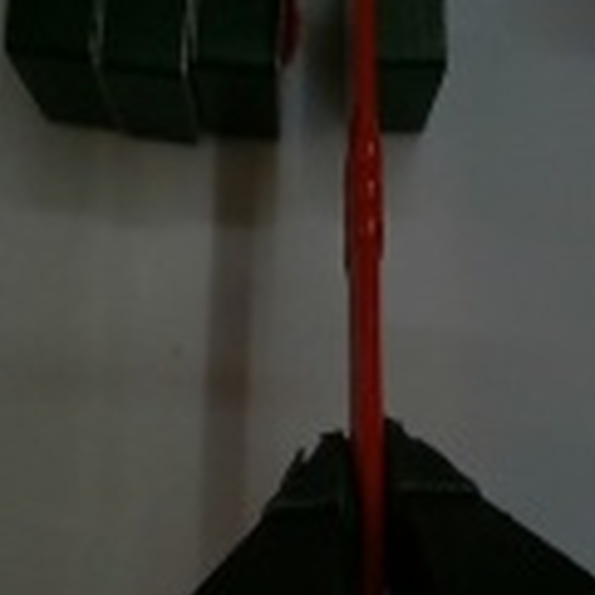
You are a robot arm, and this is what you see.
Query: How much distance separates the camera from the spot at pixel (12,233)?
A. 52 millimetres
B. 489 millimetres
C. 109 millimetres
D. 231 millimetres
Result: D
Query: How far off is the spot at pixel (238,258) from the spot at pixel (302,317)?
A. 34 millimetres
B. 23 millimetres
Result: B
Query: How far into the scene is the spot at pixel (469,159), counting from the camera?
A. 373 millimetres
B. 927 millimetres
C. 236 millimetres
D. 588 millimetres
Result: C
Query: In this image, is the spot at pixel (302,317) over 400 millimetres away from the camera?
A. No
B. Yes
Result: A
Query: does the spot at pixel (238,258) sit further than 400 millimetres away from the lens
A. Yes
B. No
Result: B
